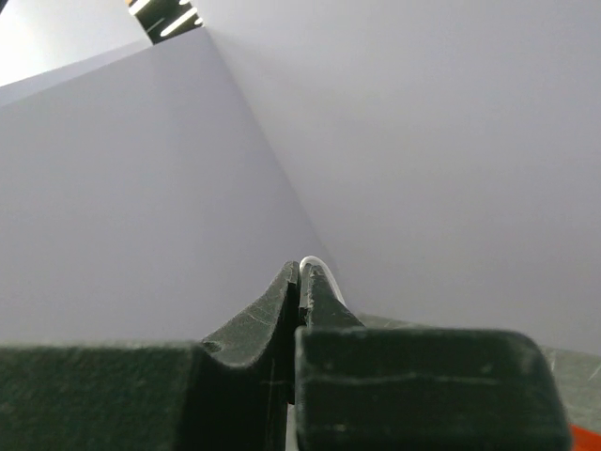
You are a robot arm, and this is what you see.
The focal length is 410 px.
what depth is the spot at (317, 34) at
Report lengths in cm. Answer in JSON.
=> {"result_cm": 79.2}
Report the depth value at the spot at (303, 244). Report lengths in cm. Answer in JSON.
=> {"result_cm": 111.9}
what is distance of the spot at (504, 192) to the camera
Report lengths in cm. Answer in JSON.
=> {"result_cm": 71.3}
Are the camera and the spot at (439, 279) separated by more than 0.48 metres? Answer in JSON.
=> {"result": true}
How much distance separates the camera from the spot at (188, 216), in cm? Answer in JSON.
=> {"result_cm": 90.5}
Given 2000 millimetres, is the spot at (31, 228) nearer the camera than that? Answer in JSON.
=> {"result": true}
